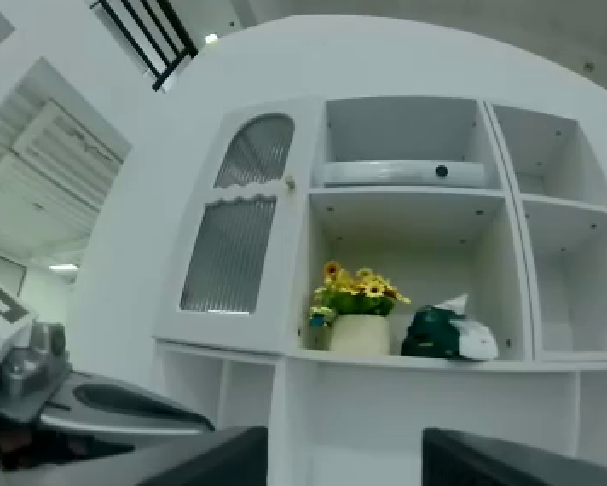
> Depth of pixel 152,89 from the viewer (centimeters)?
161.6 centimeters
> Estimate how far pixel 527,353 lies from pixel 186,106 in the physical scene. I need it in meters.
1.900 meters
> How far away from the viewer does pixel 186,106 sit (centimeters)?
150.5 centimeters
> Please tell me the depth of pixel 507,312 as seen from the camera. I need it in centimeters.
36.9 centimeters
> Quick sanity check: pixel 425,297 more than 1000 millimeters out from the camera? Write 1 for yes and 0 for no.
0
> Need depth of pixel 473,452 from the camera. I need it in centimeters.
4.7 centimeters
